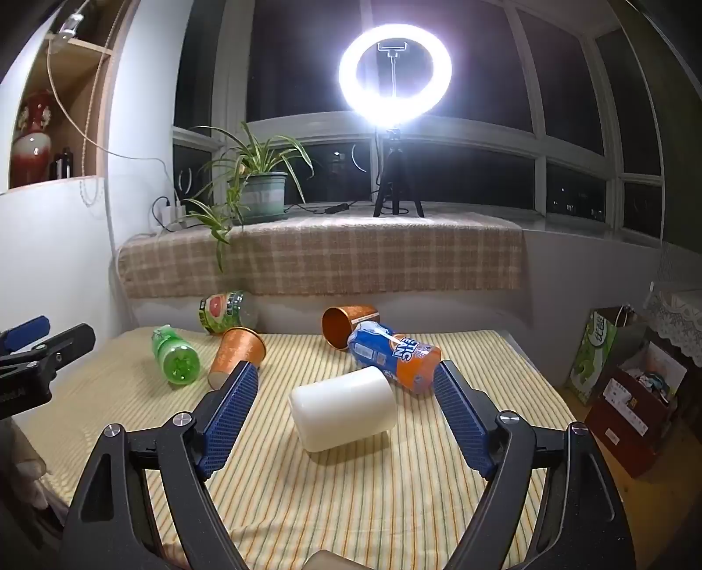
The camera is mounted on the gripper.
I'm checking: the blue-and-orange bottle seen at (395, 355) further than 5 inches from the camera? yes
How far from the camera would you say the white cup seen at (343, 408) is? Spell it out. nine inches
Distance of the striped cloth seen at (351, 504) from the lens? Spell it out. seven inches
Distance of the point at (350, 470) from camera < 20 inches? yes
